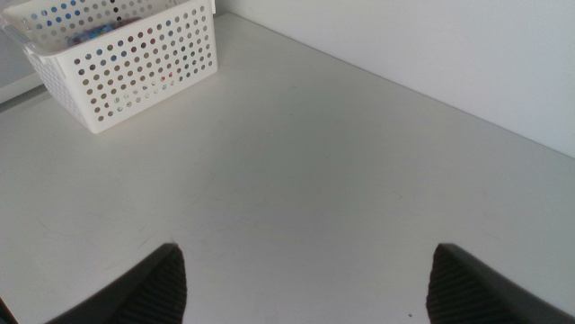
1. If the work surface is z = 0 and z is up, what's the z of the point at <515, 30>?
14.7 cm
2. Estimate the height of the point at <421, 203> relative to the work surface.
0.0 cm
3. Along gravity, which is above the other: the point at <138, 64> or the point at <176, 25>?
the point at <176, 25>
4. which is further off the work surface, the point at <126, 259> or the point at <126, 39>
the point at <126, 39>
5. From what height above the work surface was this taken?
40.4 cm
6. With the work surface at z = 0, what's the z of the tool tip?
29.7 cm
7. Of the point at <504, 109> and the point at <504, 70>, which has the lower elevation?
the point at <504, 109>
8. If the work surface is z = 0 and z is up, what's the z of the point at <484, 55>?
10.0 cm
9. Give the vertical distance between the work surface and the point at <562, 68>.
11.9 cm
